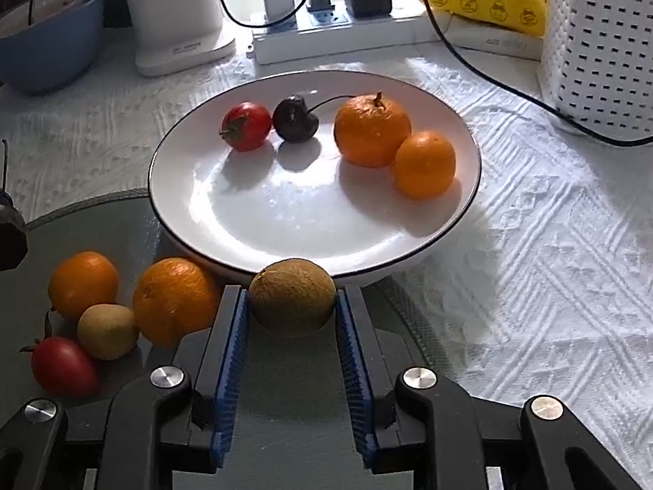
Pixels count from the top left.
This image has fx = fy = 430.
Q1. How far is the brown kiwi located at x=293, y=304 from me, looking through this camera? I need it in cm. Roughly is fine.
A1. About 11 centimetres from the camera.

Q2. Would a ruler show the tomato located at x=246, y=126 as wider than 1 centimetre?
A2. Yes.

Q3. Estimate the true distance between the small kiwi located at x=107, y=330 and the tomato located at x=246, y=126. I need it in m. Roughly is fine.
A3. Around 0.14 metres.

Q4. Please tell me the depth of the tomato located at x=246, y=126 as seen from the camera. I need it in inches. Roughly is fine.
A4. Maybe 10 inches.

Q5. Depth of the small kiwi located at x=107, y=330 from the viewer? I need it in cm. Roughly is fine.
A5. I'd say 16 centimetres.

